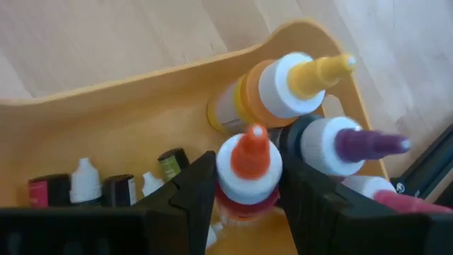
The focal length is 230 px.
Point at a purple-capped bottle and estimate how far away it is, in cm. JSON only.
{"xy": [354, 144], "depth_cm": 9.0}
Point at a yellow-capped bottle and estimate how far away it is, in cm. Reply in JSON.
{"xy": [297, 81], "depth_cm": 9.5}
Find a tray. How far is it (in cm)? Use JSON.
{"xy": [142, 78], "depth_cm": 11.4}
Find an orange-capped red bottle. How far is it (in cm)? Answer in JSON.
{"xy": [248, 163], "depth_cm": 7.8}
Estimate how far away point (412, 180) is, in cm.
22.3
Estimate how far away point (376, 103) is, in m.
0.237
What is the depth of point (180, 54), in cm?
17.4
